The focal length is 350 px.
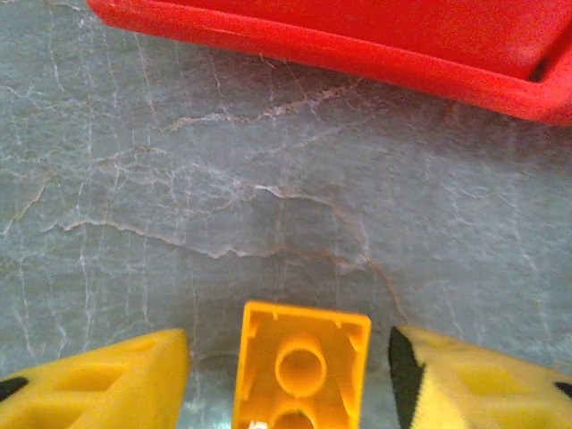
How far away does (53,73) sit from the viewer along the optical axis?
11.4 cm

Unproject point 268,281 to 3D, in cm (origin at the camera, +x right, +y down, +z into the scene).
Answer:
(-0.4, 2.1, 11.1)

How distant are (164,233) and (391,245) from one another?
7.2 cm

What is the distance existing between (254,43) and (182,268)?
69 mm

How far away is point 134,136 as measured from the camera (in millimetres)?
113

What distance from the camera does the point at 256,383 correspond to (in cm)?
9.2

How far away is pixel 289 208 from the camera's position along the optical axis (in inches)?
4.37

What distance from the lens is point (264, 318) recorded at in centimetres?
8.9

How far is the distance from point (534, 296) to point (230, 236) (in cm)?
9.6

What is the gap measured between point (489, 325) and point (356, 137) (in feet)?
0.23

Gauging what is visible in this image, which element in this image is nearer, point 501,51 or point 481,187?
point 501,51

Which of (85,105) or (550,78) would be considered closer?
(550,78)

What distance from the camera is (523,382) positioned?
63 mm

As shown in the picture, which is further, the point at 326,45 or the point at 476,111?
the point at 476,111

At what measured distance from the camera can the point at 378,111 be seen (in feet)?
0.36

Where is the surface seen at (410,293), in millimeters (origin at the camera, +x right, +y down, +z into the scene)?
(40, 24, 109)

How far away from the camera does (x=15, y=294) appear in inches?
4.49

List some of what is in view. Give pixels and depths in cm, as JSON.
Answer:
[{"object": "red bin wall", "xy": [358, 49], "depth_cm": 7.7}, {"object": "yellow lego", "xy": [300, 372], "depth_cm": 9.1}]
